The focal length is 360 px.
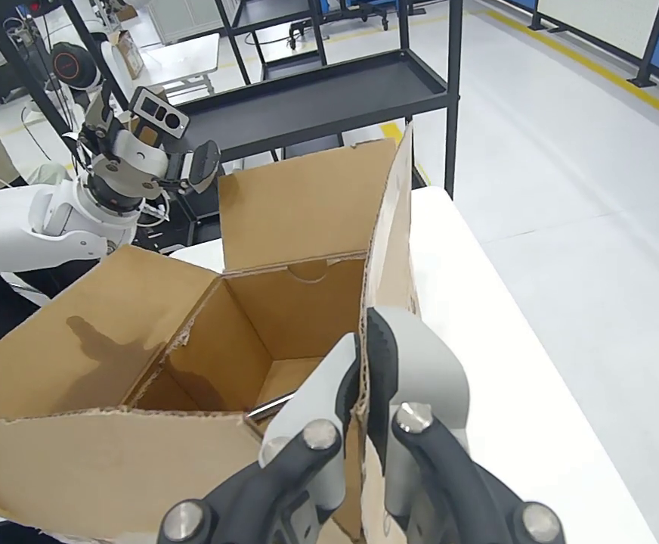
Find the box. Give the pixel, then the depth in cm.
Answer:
(308, 207), 41.8 cm

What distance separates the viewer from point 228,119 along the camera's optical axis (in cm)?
94.8

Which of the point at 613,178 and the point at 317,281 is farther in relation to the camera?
the point at 613,178

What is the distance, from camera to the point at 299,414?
3.52 inches

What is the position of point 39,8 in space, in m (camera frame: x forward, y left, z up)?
(1.334, 0.959, 0.871)

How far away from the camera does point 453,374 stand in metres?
0.088

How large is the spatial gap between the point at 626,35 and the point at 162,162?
9.593 ft

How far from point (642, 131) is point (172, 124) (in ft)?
7.492

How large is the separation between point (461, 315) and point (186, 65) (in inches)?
74.06

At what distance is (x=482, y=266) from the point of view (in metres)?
0.569

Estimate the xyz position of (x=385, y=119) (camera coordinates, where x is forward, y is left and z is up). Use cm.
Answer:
(84.6, -12.1, 33.1)

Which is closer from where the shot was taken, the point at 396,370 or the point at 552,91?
the point at 396,370

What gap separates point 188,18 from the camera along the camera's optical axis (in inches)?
153.37

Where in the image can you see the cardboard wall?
(390, 237)

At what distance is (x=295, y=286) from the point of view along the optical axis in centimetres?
44.6

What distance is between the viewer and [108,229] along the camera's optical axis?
51.2 centimetres

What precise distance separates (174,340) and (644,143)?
2.279 meters

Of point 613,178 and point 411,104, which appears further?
point 613,178

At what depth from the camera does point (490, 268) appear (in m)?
0.564
